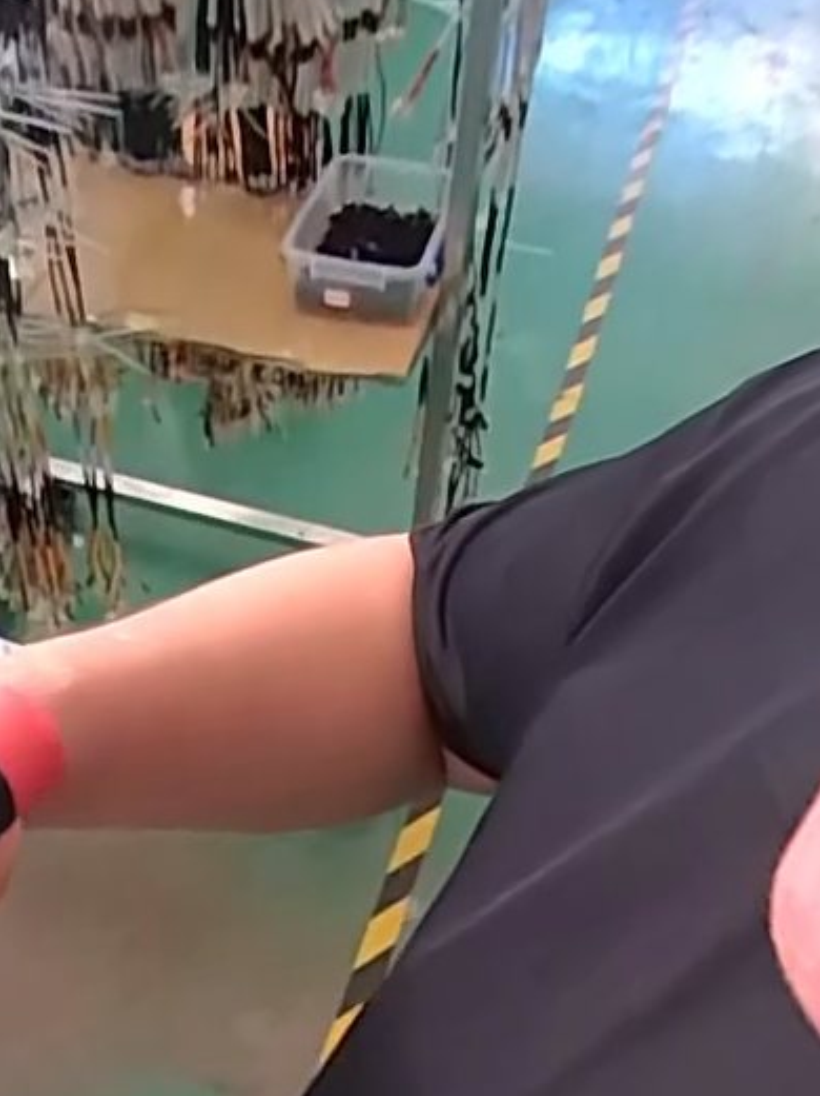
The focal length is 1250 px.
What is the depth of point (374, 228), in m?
1.499
